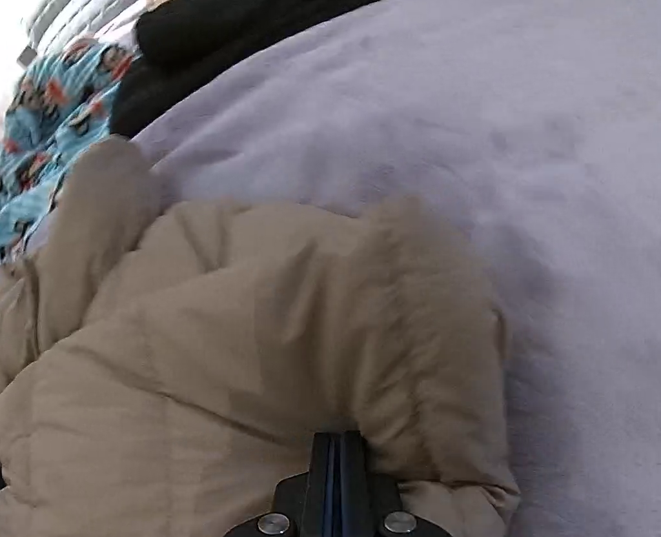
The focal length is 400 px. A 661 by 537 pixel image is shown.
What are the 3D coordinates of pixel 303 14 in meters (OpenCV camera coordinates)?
(-0.025, -0.229, 0.307)

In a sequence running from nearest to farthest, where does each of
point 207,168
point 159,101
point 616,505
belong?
point 616,505
point 207,168
point 159,101

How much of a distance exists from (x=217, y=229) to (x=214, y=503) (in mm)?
117

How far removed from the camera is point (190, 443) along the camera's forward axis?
0.114 metres

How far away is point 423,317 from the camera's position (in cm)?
9.5

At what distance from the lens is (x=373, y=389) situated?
95 mm

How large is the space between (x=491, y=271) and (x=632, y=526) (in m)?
0.090

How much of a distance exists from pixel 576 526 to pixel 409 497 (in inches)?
1.90

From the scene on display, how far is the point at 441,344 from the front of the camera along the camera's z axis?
92 millimetres

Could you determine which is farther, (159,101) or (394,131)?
(159,101)

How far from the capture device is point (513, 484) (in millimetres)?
83

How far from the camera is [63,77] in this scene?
49.7 cm

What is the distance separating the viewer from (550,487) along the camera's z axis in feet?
0.273

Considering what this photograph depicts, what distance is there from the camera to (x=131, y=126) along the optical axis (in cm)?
35.3

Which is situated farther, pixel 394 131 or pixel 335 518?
pixel 394 131

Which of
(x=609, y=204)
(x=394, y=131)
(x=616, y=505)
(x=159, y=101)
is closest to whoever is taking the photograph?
(x=616, y=505)

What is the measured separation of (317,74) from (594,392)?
0.237 metres

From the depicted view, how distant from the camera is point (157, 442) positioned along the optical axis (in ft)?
0.380

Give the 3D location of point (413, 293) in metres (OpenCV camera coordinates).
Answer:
(0.020, 0.006, 0.097)

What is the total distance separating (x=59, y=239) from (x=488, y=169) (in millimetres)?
212

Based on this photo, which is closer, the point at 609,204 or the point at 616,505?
the point at 616,505

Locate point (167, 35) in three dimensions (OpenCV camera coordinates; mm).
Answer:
(-161, -245, 335)

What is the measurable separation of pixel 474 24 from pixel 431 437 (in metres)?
0.242
